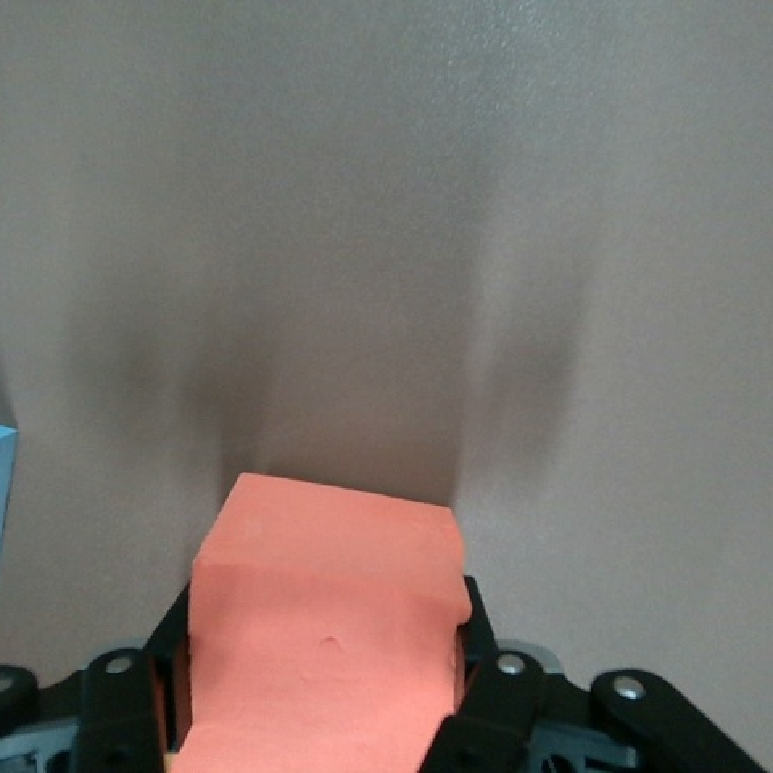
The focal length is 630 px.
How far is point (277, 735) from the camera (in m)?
0.129
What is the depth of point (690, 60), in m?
0.162
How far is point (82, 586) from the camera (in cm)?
19.3
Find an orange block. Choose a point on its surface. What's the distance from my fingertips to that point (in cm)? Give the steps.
Where the fingertips would meet: pixel (331, 629), depth ≈ 16.4 cm
Orange block: pixel (327, 622), depth ≈ 12.6 cm
Ahead = object depth - fingertip depth = 12.6 - 16.4 = -3.8 cm
Right of the fingertips ≈ 0.2 cm
Down from the fingertips ≈ -1.6 cm
Straight-line distance = sqrt(ahead^2 + right^2 + down^2) = sqrt((-3.8)^2 + 0.2^2 + (-1.6)^2) = 4.1 cm
